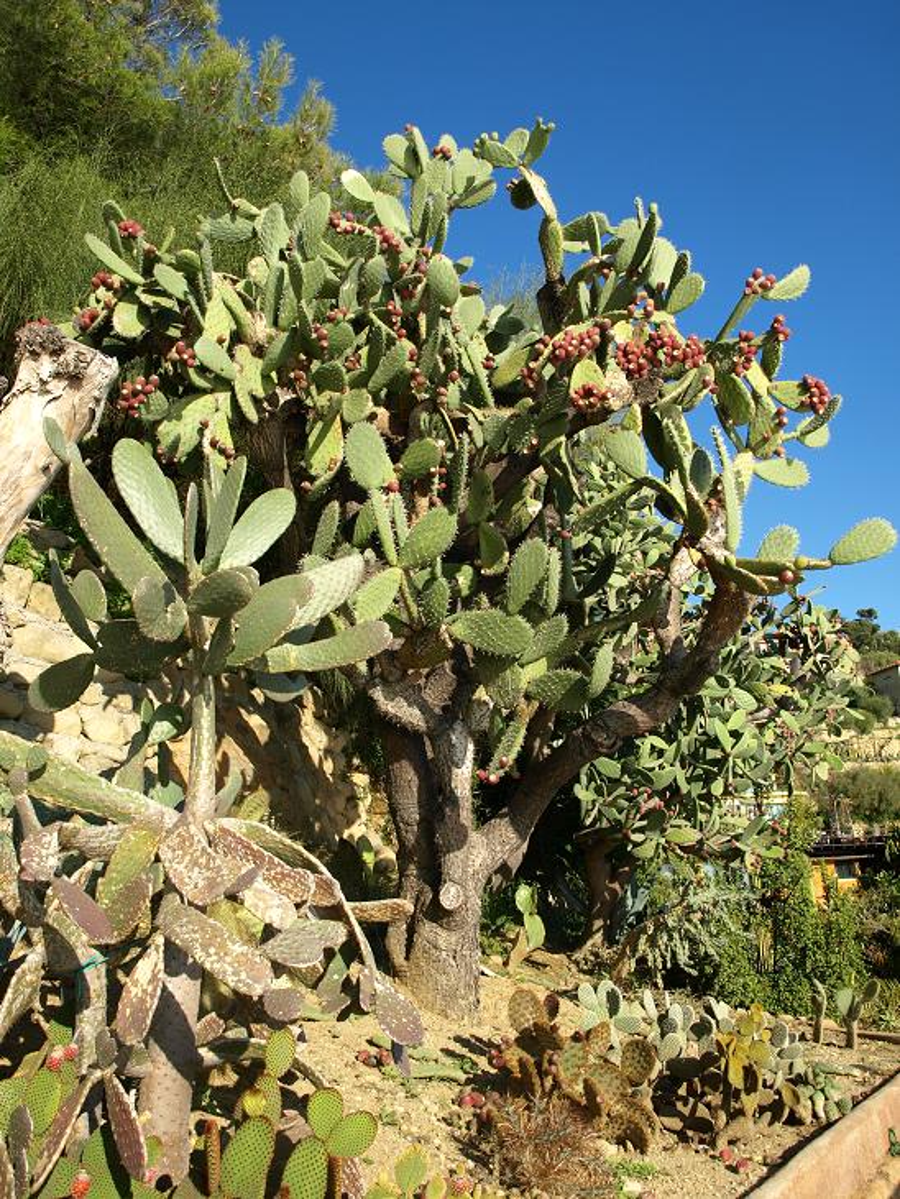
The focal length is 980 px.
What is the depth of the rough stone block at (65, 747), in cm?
478.1
